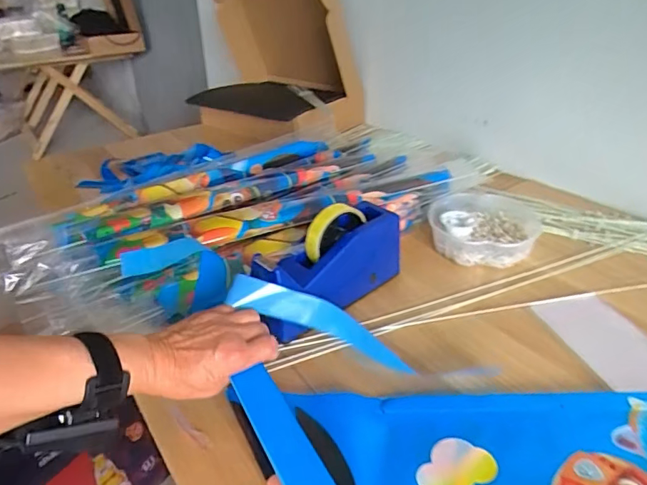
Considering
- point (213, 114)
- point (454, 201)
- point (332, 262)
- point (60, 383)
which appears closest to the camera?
point (60, 383)

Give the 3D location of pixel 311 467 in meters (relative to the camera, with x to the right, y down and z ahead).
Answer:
(-0.010, 0.189, 0.392)

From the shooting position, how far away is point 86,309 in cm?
54.0

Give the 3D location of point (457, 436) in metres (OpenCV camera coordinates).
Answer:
(0.122, 0.177, 0.427)

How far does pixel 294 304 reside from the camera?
1.639 feet

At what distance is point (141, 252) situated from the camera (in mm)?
565

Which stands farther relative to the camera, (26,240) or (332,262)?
(26,240)

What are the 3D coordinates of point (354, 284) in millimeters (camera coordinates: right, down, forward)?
(38, 52, 579)

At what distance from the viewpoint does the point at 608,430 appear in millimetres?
425

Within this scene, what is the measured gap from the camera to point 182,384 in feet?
1.332

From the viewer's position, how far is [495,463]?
0.402m

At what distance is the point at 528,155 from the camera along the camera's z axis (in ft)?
6.349

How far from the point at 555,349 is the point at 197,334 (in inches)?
15.40

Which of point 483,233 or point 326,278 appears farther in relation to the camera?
point 483,233

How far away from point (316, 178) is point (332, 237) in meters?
0.230

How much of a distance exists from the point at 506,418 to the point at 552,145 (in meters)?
1.724

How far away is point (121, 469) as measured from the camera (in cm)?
83.5

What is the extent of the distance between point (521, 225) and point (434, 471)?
0.424 m

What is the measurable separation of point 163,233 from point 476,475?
1.421 ft

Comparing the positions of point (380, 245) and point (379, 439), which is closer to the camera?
point (379, 439)

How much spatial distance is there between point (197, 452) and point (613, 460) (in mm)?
366

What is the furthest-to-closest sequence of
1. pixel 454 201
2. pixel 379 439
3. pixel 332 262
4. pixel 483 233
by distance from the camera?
pixel 454 201
pixel 483 233
pixel 332 262
pixel 379 439

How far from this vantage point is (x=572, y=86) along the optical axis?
176.4 cm
